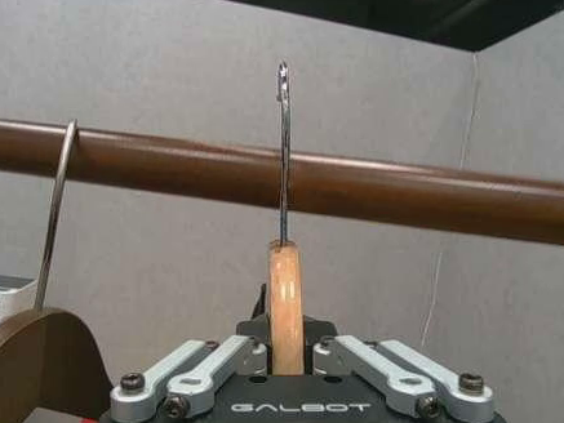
Guess how far the spot at pixel 352,71 is from the lens. I need it in millimetres. Leave out the unit.
1157
How far off is the spot at pixel 205,259 from whoever took this picture, in millimetres? Leave out the unit.
1112
What's the straight distance from the spot at pixel 218,321 over to the spot at pixel 239,290, in millimetres? Leave out the unit.
82
In this image, is the spot at pixel 47,81 over 800 millimeters away from the camera? Reply YES or NO.
YES.
Estimate how far from the lens the spot at pixel 155,85 is. I need it in millimetres. Leave out the unit.
1070
Tell me the distance from the viewpoint to the spot at pixel 218,321. I need it in millimetres. Leave out the unit.
1107
How far off is the spot at pixel 247,249 from whoever took this picture, in millimetres? Leave out the unit.
1130
How far from the spot at pixel 155,85 is the spot at pixel 352,71, in millimetres? Leave out the unit.
442
